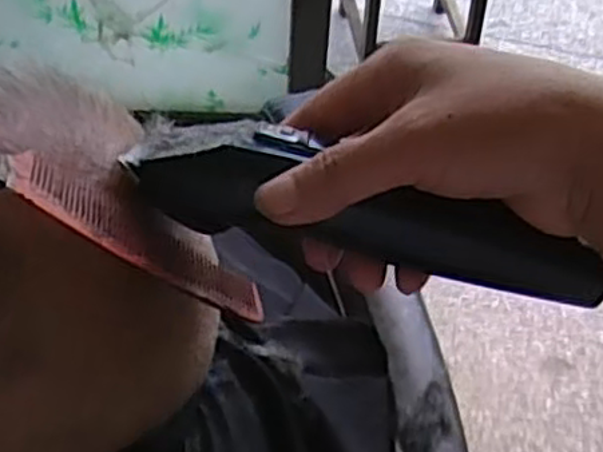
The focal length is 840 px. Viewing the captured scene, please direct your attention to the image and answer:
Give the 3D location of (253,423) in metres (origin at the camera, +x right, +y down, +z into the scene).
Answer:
(-0.025, 0.101, 0.436)

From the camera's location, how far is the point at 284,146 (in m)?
0.30

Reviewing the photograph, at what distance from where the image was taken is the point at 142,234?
0.980 ft

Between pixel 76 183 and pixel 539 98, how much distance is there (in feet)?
0.51

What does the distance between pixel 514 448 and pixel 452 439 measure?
977 mm

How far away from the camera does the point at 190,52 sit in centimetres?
167.5

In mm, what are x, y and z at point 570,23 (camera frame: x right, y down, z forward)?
(682, -516, 2167)

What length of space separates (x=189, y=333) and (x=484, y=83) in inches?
5.58

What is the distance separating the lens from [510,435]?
1484 mm

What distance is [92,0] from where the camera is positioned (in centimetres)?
158.5

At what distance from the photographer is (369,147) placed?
0.884 feet

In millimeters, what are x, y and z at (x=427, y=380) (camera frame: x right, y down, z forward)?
(84, 104, 579)

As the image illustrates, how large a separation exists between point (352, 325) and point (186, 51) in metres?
1.22

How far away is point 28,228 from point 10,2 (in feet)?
4.77

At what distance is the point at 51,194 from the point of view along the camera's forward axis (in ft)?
0.88

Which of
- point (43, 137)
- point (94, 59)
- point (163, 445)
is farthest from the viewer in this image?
point (94, 59)

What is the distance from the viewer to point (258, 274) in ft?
1.90

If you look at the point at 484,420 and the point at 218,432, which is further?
the point at 484,420

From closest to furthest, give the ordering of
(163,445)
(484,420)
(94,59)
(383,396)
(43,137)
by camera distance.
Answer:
1. (43,137)
2. (163,445)
3. (383,396)
4. (484,420)
5. (94,59)

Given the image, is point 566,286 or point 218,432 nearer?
point 566,286

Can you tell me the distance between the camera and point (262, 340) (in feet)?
1.57

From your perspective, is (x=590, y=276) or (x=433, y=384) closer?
(x=590, y=276)

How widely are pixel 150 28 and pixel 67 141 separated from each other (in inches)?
55.40
